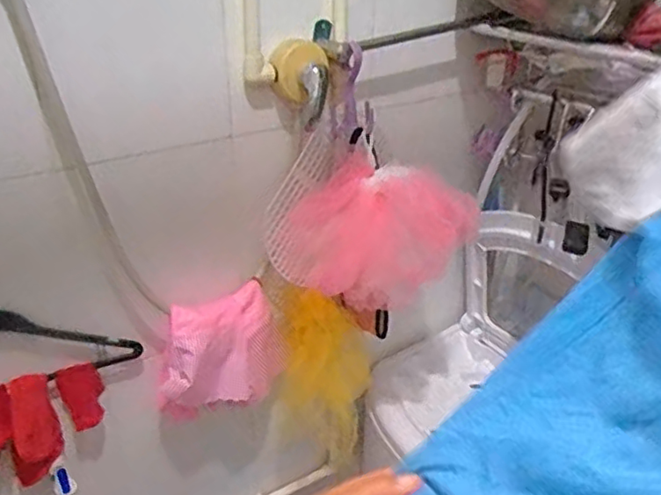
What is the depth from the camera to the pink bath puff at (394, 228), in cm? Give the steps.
Edge pixels: (297, 203), (446, 266)
Actual size across the line of sight ≈ 24.8 cm
Size in the image = √((446 - 297)² + (266 - 203)²) = 162 px
Focal length ≈ 600 px
Distance from the camera = focal length × actual size / size in the image = 600 × 24.8 / 162 = 91.9 cm
